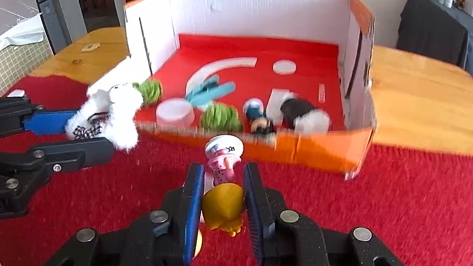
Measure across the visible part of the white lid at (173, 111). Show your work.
Real size ≈ 4.1 cm
Edges: (156, 109), (194, 114)
Size in the image = √((194 − 156)² + (114 − 109)²) = 38 px
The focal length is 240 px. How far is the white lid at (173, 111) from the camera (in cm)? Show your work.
Depth = focal length × real size / size in the image = 240 × 4.1 / 38 = 25.9 cm
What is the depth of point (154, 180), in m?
0.20
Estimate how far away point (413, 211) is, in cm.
13.9
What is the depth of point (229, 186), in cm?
10.2
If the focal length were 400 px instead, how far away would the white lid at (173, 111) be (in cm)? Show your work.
Depth = focal length × real size / size in the image = 400 × 4.1 / 38 = 43.2 cm
